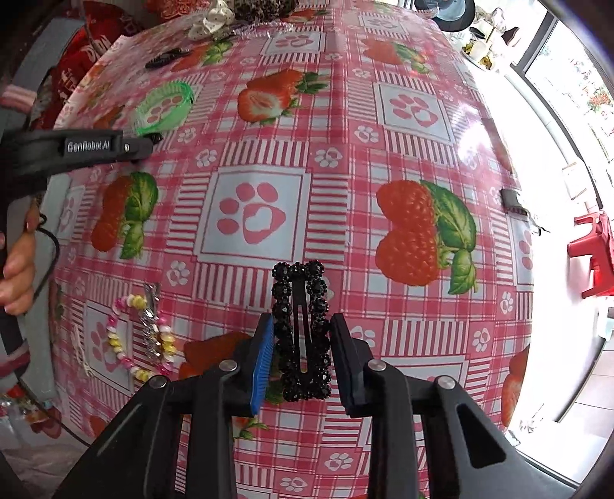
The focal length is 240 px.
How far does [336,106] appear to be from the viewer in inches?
6.65

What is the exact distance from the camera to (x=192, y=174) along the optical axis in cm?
16.5

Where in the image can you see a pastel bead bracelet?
(142, 338)

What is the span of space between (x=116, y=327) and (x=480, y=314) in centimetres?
28.5

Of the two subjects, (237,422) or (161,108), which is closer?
(237,422)

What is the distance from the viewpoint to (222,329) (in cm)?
14.1

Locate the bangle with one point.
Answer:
[165,106]

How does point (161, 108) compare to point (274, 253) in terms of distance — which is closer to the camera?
point (274, 253)

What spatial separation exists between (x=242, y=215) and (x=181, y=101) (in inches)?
6.71

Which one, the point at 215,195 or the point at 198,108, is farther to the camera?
the point at 198,108

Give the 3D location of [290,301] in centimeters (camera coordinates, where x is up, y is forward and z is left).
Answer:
(-2.0, 11.9, 0.5)

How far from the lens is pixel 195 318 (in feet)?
0.47

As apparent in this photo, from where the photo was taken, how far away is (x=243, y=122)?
172mm

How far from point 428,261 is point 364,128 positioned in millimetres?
115

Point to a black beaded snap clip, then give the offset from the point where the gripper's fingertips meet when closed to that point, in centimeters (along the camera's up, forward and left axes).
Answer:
(303, 346), offset (-0.7, -1.1, 0.0)

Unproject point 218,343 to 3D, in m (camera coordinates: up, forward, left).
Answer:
(-0.053, 0.140, 0.053)

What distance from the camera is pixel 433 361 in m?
0.13

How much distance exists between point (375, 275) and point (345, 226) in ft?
0.12

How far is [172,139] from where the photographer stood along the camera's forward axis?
0.17 metres

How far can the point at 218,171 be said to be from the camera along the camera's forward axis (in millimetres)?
163
